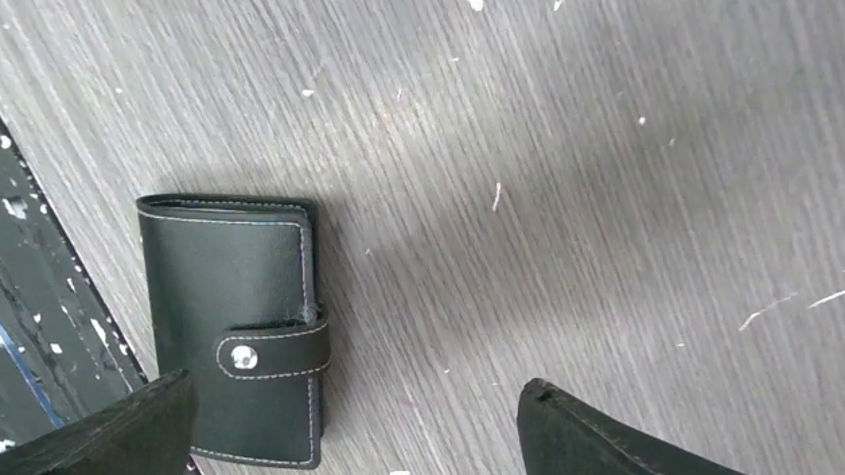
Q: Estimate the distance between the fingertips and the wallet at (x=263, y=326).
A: 7.5 centimetres
